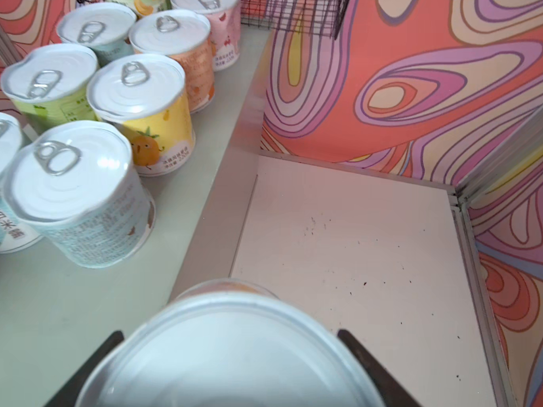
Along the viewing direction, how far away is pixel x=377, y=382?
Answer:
about 7.6 cm
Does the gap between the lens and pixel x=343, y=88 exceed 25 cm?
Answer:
yes
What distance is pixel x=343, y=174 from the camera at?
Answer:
about 71.3 cm
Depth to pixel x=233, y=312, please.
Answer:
about 7.0 cm
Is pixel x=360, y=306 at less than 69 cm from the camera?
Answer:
yes
